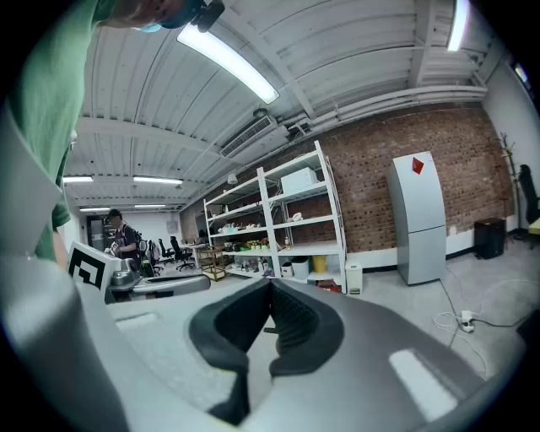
What's the distance from my viewpoint to the vacuum cleaner at 332,285? Tell me briefly.
Answer: Approximately 0.96 metres.
What's the distance from my viewpoint to the surface at 298,141? Tell me briefly.
Answer: Approximately 2.18 metres.
What's the distance from my viewpoint to the surface at 348,195? Tell me briefly.
Answer: Approximately 1.84 metres.
What's the distance from my viewpoint to the surface at 318,249? Tell me briefly.
Answer: Approximately 1.64 metres.
What's the distance from my viewpoint to the surface at 261,164? Tell me briefly.
Answer: Approximately 2.77 metres.
What's the distance from my viewpoint to the surface at 371,132? Tell me briefly.
Answer: Approximately 1.51 metres.
